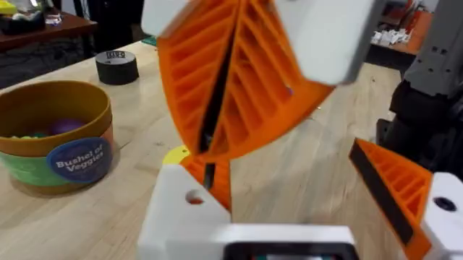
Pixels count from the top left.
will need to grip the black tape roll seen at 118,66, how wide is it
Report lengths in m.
Maybe 0.086 metres.
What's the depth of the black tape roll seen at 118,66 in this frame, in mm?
Roughly 572 millimetres from the viewpoint.
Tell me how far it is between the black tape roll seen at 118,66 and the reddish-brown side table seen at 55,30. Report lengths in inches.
roughly 35.1 inches
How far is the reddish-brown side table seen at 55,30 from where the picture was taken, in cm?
Depth: 119.7 centimetres.
